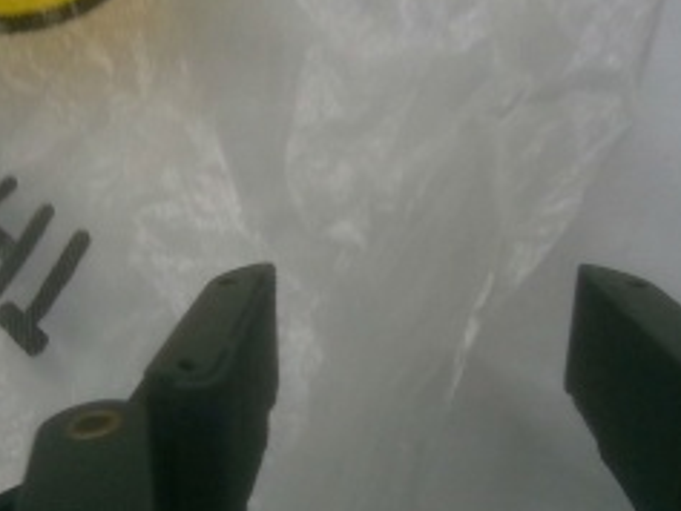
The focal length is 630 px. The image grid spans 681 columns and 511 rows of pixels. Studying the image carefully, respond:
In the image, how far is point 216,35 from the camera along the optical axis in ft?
0.617

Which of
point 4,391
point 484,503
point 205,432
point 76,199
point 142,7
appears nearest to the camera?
point 205,432

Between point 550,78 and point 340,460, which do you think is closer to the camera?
point 340,460

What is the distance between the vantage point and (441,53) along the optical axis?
0.580ft

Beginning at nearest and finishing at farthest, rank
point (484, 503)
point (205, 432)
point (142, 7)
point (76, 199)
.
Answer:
point (205, 432) → point (484, 503) → point (76, 199) → point (142, 7)

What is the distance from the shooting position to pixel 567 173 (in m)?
0.152

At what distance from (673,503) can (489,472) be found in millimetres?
56

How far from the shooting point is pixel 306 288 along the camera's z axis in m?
0.143

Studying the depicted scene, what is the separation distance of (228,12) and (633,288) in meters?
0.150

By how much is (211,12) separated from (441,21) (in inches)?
2.72

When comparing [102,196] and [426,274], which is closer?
[426,274]

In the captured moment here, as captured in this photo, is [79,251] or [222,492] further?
[79,251]

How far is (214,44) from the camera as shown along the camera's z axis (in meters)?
0.187

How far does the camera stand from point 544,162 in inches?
6.08

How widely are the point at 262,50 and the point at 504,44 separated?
69mm

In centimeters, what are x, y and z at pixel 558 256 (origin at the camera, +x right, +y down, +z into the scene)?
(5.1, 0.0, 14.3)

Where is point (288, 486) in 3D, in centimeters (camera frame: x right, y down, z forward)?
(-1.0, 4.7, 12.7)

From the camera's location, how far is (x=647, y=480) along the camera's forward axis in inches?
2.97

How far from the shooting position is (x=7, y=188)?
172 mm

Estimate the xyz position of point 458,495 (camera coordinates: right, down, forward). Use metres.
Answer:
(0.023, 0.048, 0.122)

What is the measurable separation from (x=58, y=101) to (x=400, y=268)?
0.115 metres

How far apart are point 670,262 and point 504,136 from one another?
51 mm

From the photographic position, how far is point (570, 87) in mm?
167
